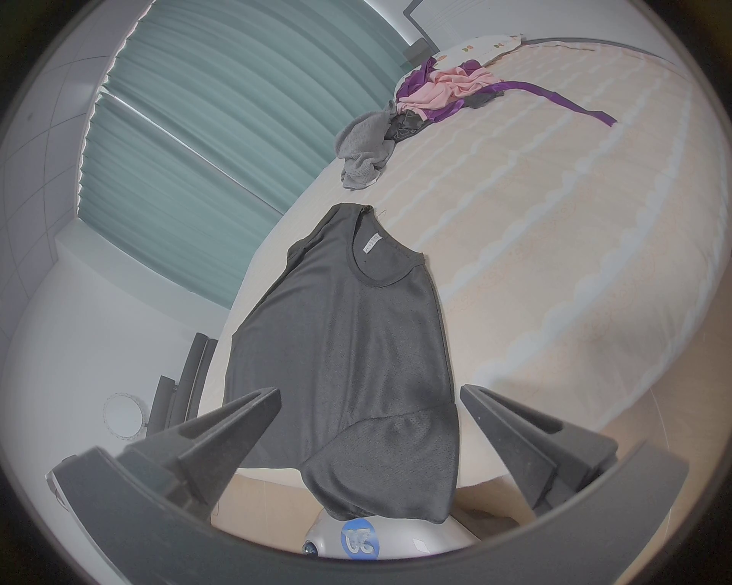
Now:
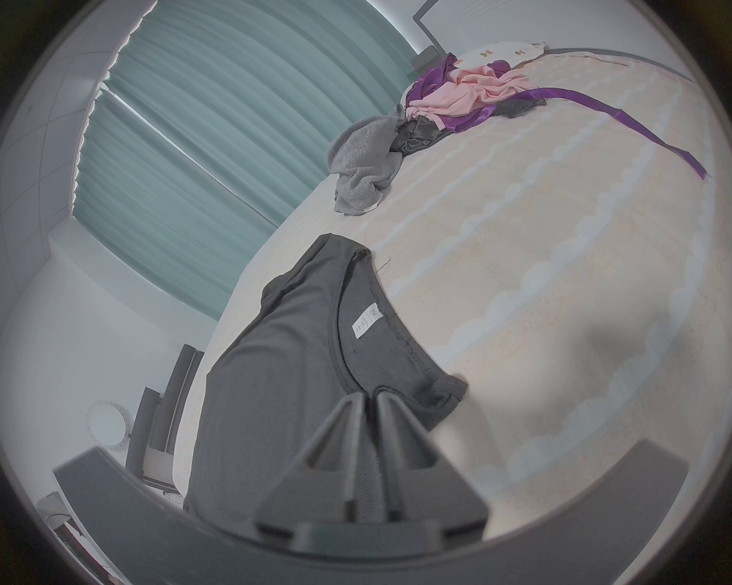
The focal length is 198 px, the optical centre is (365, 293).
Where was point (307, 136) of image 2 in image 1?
[308, 128]
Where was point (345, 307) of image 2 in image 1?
[357, 242]
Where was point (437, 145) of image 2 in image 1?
[421, 133]
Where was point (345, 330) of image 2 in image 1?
[359, 253]
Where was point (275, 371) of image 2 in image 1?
[306, 297]
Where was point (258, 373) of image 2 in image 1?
[289, 307]
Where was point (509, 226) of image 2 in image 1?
[455, 179]
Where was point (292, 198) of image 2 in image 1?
[295, 186]
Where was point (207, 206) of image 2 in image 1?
[215, 198]
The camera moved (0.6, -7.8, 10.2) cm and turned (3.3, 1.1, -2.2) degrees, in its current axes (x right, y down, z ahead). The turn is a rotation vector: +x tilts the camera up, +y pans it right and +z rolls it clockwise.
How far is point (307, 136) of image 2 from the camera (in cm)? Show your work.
In image 1: (308, 128)
Lens distortion: too large to triangulate
Depth ≈ 112.8 cm
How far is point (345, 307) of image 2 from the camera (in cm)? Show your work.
In image 1: (357, 242)
Lens distortion: small
Corrected for the turn = (357, 242) rotated by (-3.3, -1.1, 2.2) degrees = (355, 254)
Parallax in y = 254 − 307 = -53 px
Pixels from centre = 254 − 293 = -39 px
Depth = (focal length × move down − pixels from centre × move ahead) ÷ parallax = (198 × (-7.8) − (-39) × 10.2) ÷ (-53) = (-1544.4 − (-397.8)) ÷ (-53) = -1146.6 ÷ (-53) = 21.6 cm
